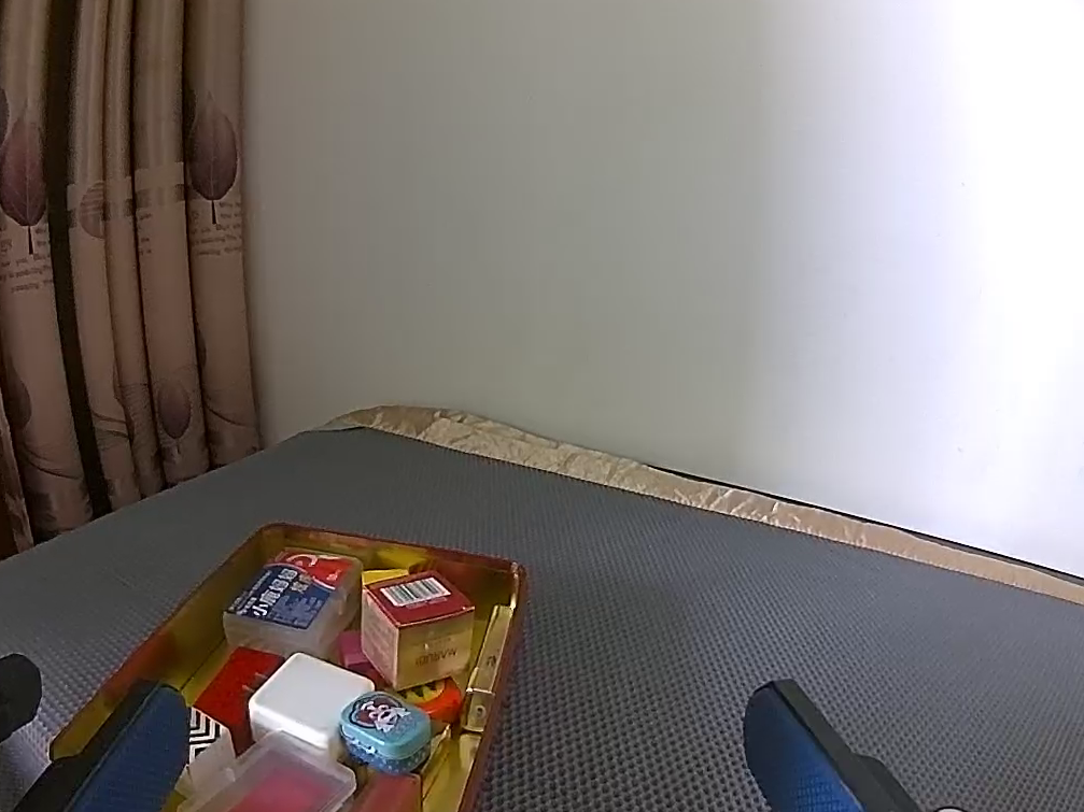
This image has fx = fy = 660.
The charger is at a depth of 0.317 m.
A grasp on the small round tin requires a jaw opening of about 0.048 m.
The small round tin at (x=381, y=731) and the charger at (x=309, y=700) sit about 0.043 m from each other.
